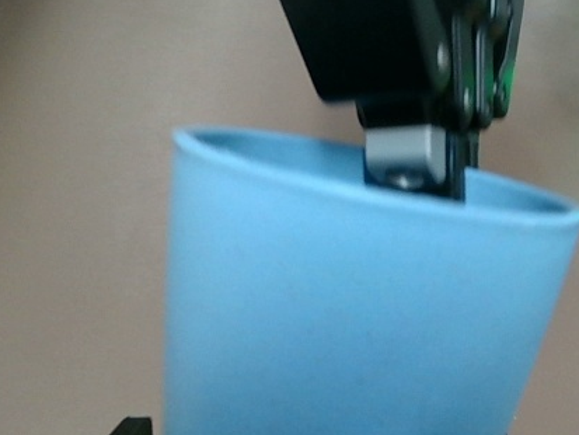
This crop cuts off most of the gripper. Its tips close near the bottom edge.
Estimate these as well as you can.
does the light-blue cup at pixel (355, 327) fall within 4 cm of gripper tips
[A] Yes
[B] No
[B] No
